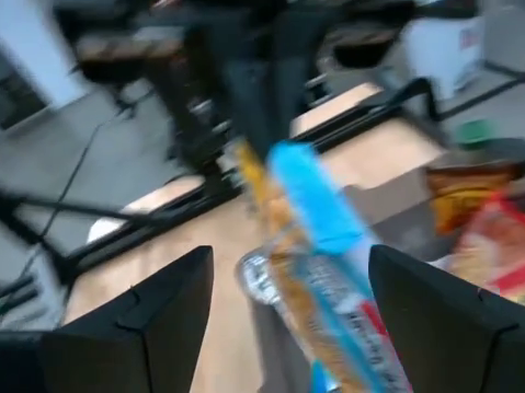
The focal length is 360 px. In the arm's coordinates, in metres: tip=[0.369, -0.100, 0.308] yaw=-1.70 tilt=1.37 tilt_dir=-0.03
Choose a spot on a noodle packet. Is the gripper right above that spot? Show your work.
Noodle packet: pixel (326, 277)
Spot straight below the gripper: (330, 333)
Offset right in the picture ~ 0.006 m
Offset up in the picture ~ 0.010 m
Picture right, in the arm's axes = (cos(yaw), sin(yaw)) = (cos(-1.70), sin(-1.70)) = (-0.129, -0.992)
Picture up, in the arm's axes = (-sin(yaw), cos(yaw)) = (0.992, -0.129)
Move = offset right * picture right + offset up * picture up = 0.006 * (-0.129, -0.992) + 0.010 * (0.992, -0.129) = (0.009, -0.007) m
Goal = tip + move = (0.369, -0.100) + (0.009, -0.007) = (0.378, -0.107) m
Distance to move = sqrt(0.009**2 + (-0.007)**2) = 0.011 m
Lined up (within 0.02 m)? 0.011 < 0.02, so yes
